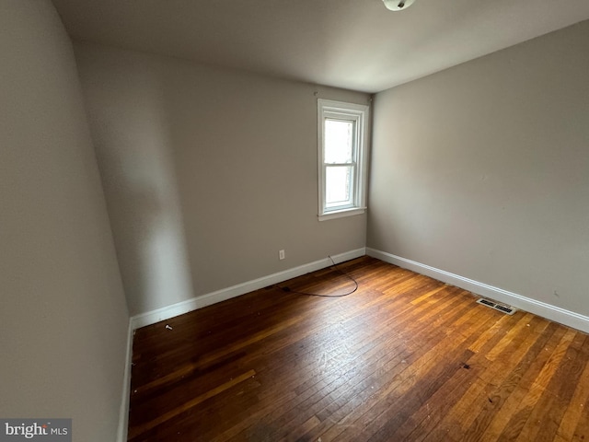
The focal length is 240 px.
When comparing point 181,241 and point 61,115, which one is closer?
point 61,115

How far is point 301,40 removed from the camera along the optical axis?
5.86 feet

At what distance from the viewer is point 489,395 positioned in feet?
4.71

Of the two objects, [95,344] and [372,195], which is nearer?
[95,344]

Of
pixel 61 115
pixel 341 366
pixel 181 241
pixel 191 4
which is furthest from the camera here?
pixel 181 241

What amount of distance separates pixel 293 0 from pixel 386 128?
217 cm

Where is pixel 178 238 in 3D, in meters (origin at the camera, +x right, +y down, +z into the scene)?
(-1.09, 0.16, 2.24)

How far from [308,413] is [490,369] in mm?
1266

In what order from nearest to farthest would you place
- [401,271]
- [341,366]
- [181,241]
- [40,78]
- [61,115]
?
1. [40,78]
2. [61,115]
3. [341,366]
4. [181,241]
5. [401,271]

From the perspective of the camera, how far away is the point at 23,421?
0.52 m

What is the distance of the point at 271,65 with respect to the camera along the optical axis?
2.22 metres

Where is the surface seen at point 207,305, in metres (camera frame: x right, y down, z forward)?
(-0.89, 0.87, 2.46)

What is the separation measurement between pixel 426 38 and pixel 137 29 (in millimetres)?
2082

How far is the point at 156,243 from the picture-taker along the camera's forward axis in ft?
7.06

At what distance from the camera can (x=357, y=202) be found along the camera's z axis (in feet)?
11.6

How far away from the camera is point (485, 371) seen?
160cm

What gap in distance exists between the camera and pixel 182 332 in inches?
81.7

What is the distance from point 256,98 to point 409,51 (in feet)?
4.69

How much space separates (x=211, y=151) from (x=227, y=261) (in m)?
1.12

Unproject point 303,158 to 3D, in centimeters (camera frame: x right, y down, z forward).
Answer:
(10, -74, 285)

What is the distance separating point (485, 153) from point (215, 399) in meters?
3.03

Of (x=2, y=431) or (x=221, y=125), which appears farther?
(x=221, y=125)

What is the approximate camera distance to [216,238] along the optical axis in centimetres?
243
